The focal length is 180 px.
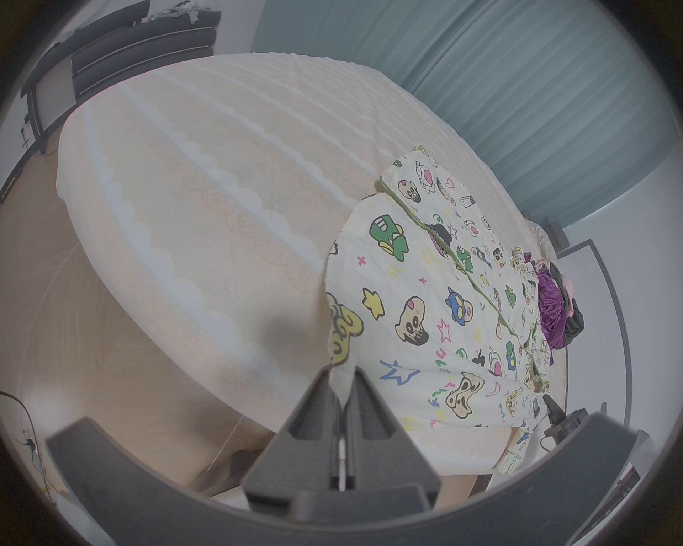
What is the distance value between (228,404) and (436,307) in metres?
0.19

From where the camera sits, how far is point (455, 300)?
0.18 metres

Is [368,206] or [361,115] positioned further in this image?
[361,115]

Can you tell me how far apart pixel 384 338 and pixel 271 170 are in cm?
16.8

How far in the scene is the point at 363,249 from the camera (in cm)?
14.7

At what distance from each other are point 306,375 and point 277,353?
0.02 m

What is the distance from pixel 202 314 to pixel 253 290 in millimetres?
34

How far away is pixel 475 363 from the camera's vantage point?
166 millimetres

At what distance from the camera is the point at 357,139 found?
0.777ft

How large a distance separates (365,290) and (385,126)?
0.37m

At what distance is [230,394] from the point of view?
0.09 m

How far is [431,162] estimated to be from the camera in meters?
0.31

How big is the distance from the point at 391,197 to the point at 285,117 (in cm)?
17.6

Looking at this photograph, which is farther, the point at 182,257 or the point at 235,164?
the point at 235,164

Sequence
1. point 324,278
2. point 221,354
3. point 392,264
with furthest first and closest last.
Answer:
point 392,264 > point 324,278 > point 221,354

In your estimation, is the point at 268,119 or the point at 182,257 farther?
the point at 268,119

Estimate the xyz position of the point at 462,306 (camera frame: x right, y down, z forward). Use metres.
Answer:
(0.141, 0.038, 0.189)

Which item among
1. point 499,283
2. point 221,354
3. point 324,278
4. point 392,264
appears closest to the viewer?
point 221,354

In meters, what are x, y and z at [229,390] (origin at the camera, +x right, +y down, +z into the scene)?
(-0.067, 0.071, 0.091)

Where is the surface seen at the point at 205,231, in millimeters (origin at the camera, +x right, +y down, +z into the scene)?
(-92, -29, 107)

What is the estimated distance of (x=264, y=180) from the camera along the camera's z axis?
5.55 inches

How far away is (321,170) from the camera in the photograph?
0.18 metres

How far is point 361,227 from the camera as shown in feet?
0.52
